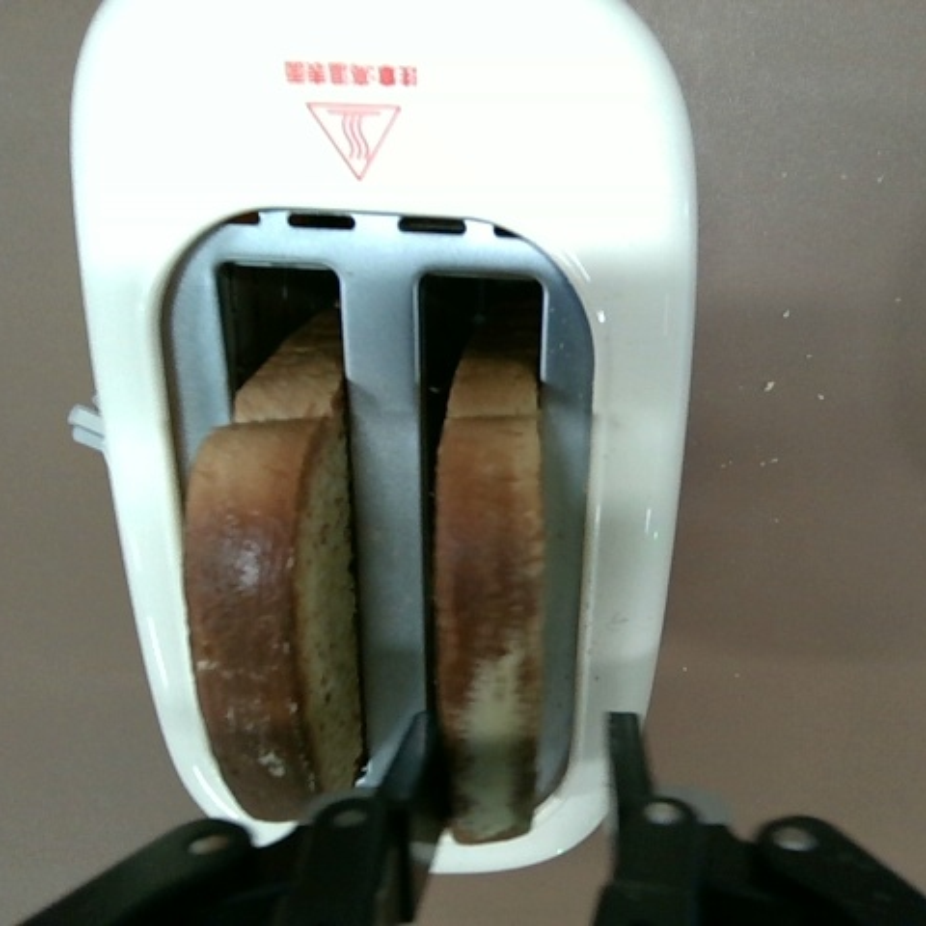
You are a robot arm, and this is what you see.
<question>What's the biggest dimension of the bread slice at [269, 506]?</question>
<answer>4 inches</answer>
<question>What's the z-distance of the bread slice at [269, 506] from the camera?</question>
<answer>5 inches</answer>
